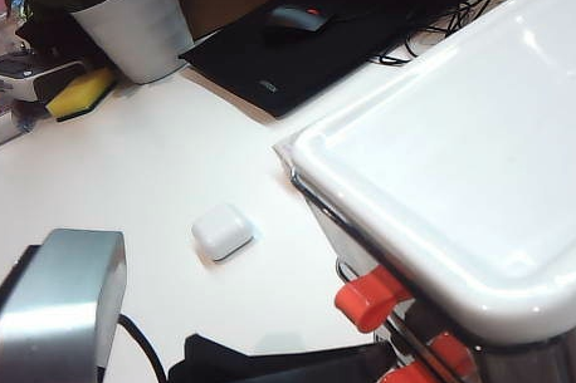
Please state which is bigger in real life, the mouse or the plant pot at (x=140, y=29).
the plant pot
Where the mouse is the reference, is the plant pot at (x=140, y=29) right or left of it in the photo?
left
